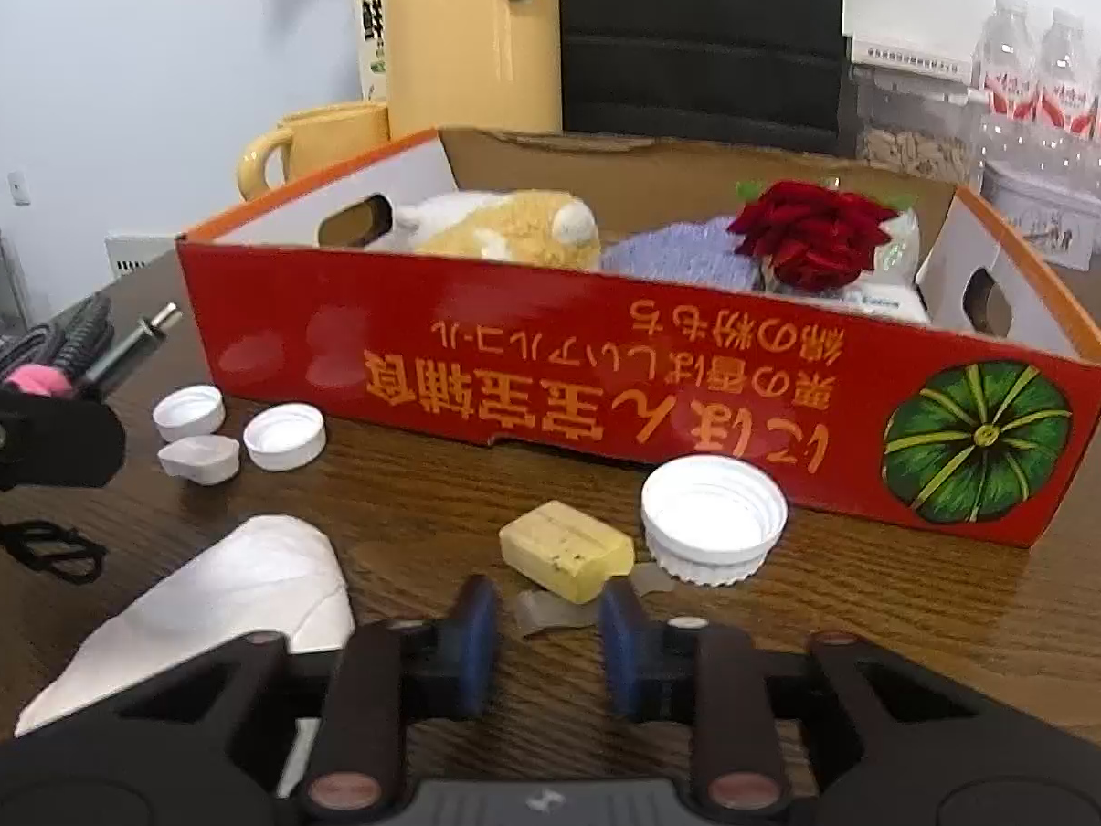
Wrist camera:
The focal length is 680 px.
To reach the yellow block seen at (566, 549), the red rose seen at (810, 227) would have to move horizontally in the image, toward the left.
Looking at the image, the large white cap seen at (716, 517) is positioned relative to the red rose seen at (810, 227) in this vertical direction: down.
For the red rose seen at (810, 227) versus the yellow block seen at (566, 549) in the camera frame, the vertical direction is up.
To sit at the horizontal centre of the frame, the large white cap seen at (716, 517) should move left.
